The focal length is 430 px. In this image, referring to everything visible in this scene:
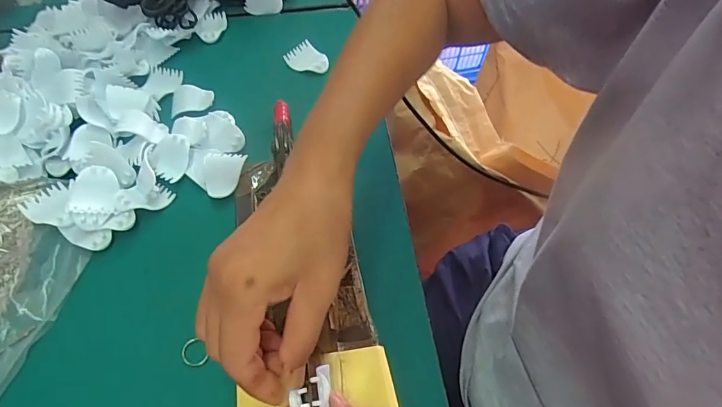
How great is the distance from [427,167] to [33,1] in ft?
1.837

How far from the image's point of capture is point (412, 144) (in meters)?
0.637

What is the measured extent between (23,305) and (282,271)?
0.245m

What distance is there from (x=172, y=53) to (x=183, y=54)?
2.4 cm

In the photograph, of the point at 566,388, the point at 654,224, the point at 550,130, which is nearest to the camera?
the point at 654,224

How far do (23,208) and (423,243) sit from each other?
54.0 cm

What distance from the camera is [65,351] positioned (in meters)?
0.315

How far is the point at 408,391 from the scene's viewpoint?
367mm

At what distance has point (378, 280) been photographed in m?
0.394

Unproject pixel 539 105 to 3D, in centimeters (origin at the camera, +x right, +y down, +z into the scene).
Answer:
(34.3, -19.0, 86.7)

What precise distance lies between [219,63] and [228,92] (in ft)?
0.145

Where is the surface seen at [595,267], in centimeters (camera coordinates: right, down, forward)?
(13.1, 3.6, 25.1)

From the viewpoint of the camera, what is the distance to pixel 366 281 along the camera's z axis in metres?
0.393

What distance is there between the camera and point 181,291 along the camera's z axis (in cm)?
34.2

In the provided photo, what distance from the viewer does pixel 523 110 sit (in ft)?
2.887

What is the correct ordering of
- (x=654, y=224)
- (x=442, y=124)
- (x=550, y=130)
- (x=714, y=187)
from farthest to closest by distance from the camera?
(x=550, y=130) > (x=442, y=124) > (x=654, y=224) > (x=714, y=187)

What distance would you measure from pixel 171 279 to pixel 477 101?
18.80 inches

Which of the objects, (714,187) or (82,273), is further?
(82,273)

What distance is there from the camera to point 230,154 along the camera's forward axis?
401mm

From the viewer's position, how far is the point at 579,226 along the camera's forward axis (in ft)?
0.862

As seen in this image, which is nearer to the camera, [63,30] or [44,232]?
[44,232]

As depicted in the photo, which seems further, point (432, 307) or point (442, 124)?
point (442, 124)

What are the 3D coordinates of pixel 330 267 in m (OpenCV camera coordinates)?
(-0.018, 0.036, 0.241)
